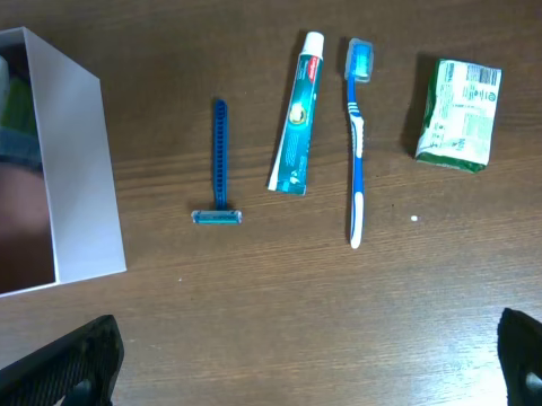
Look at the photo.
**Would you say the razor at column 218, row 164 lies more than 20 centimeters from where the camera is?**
yep

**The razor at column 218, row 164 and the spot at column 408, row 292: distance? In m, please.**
Roughly 0.207 meters in a straight line.

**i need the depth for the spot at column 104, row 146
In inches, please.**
Depth: 14.1 inches.

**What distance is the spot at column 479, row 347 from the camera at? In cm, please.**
30.7 centimeters, roughly.

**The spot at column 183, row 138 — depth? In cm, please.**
It's roughly 35.7 centimeters from the lens.

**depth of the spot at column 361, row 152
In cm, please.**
That's 33.3 centimeters.

